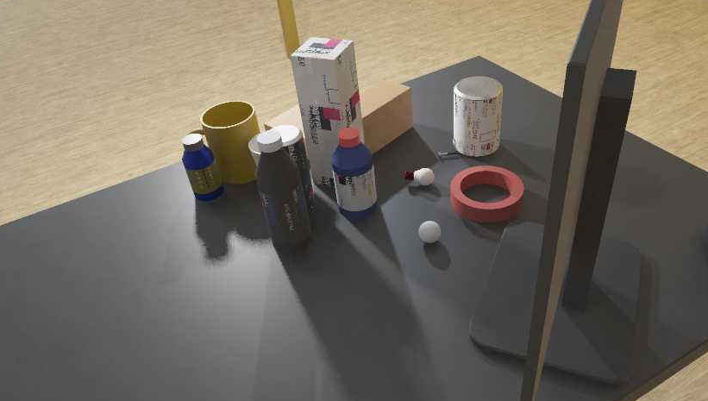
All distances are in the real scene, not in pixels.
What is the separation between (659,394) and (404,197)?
0.842 meters

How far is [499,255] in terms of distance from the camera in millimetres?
720

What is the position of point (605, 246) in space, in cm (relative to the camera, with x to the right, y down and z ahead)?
(31.8, 5.8, 71.3)

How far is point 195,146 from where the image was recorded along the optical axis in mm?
840

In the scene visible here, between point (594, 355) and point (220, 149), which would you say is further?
point (220, 149)

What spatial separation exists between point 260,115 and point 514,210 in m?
1.794

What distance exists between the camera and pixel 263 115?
7.964 ft

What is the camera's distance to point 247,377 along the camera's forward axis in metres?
0.628

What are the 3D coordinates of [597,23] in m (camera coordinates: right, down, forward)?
(0.119, -0.086, 0.275)

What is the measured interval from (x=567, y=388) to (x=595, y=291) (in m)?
0.135

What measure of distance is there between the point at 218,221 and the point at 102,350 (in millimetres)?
246

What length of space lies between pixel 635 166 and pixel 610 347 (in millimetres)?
360

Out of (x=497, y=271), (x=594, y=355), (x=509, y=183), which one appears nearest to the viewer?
(x=594, y=355)

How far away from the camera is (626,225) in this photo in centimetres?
75.3

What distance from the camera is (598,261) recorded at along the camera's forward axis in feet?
2.278

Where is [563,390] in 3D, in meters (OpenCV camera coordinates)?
(0.213, 0.193, 0.576)

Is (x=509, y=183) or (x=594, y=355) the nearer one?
(x=594, y=355)

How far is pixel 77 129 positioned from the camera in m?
2.495

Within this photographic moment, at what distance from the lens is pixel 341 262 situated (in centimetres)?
75.4

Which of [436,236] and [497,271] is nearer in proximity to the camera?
[497,271]

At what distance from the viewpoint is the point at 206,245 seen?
80.9 cm

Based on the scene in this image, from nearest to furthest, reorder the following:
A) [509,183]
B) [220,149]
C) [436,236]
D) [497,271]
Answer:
[497,271], [436,236], [509,183], [220,149]

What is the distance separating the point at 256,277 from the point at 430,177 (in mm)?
297
